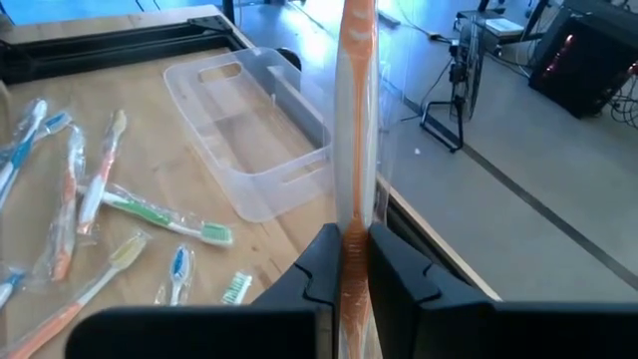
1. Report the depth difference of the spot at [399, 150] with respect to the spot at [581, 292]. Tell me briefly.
I'd say 0.47 metres.
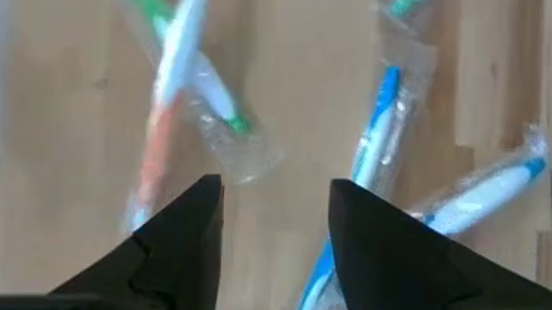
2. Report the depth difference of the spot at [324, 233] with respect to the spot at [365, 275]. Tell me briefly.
I'd say 0.16 metres.
